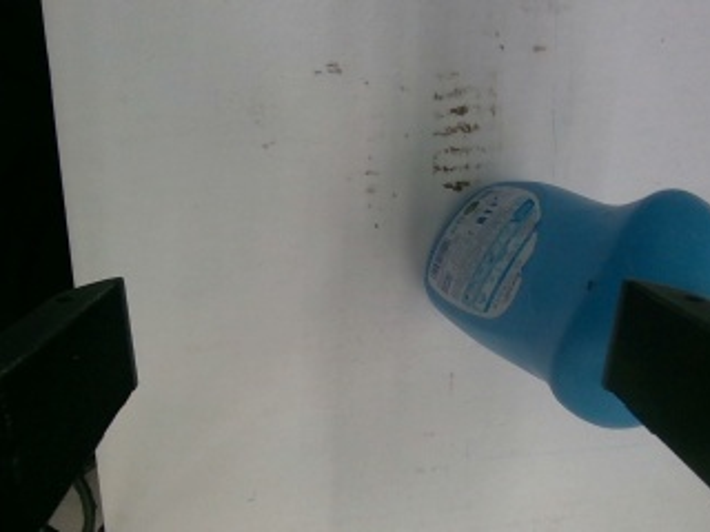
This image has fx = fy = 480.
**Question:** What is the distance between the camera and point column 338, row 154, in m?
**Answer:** 0.291m

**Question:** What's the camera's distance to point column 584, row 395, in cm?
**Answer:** 16.7cm

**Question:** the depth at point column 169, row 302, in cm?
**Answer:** 29.3cm

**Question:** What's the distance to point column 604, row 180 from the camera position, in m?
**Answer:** 0.317m

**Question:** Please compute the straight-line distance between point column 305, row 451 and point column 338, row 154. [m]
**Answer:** 0.196m

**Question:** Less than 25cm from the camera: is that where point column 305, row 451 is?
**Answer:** nope

